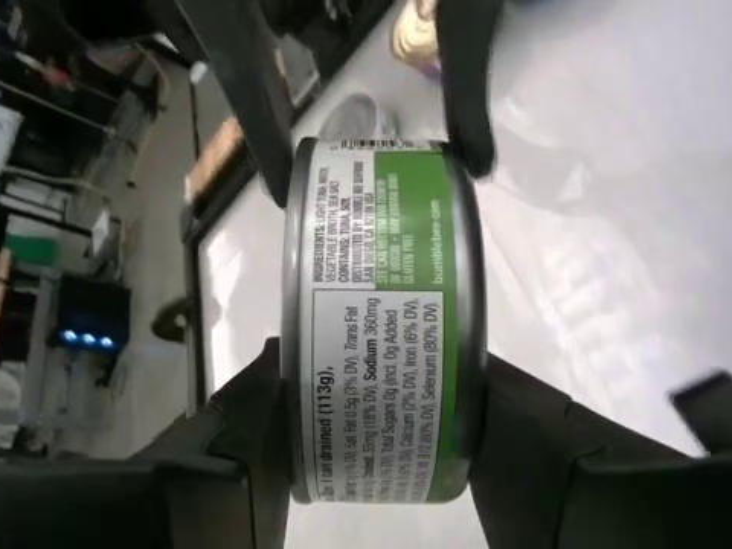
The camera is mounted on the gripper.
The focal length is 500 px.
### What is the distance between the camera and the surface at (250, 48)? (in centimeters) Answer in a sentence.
The estimated depth of the surface at (250, 48) from the camera is 10.9 centimeters.

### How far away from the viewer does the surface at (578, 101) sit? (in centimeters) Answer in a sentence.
The distance between the lens and the surface at (578, 101) is 34.2 centimeters.

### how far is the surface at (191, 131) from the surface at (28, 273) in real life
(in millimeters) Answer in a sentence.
From the surface at (28, 273) to the surface at (191, 131) it is 1602 millimeters.

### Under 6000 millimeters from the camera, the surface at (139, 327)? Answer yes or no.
yes

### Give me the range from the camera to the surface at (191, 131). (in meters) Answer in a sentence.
Measured from the camera, the surface at (191, 131) is 3.445 meters away.

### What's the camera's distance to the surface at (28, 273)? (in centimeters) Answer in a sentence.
In this image, the depth of the surface at (28, 273) is roughly 342.6 centimeters.

